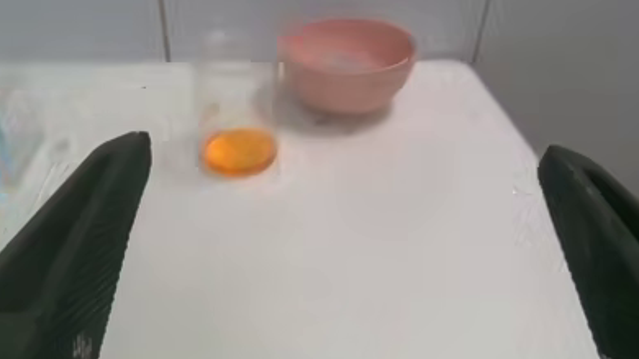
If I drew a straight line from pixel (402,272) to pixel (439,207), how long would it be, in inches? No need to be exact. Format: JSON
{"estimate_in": 3}
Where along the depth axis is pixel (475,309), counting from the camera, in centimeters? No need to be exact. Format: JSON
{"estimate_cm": 38}
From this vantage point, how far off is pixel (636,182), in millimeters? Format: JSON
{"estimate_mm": 894}
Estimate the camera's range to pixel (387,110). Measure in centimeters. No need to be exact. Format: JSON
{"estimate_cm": 58}
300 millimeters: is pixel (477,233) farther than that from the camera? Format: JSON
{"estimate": true}
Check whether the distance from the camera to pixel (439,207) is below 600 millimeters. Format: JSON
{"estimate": true}
